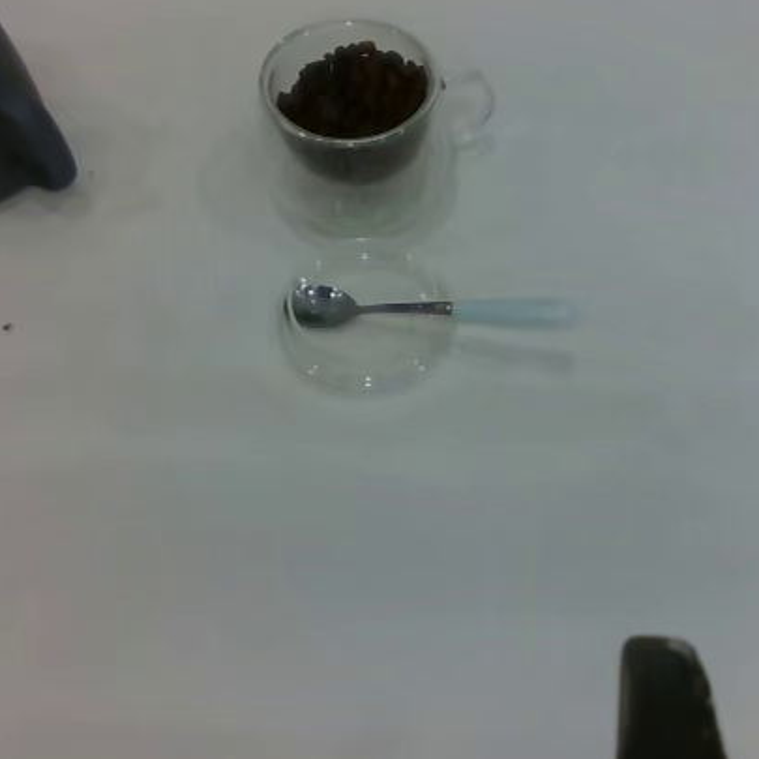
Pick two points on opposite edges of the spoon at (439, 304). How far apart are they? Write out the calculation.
Physical span ≈ 14.1 cm
Opposite edges: (287, 304), (566, 304)
Span in the image = 566 − 287 = 279 px
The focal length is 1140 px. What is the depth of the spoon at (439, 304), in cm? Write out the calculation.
Distance from the camera = focal length × physical span ÷ span in the image = 1140 × 14.1 ÷ 279 = 57.6 cm
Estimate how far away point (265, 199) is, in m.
0.62
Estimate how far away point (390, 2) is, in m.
0.70
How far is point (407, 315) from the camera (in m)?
0.58
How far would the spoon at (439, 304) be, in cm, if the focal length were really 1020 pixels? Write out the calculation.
Distance from the camera = focal length × physical span ÷ span in the image = 1020 × 14.1 ÷ 279 = 51.5 cm
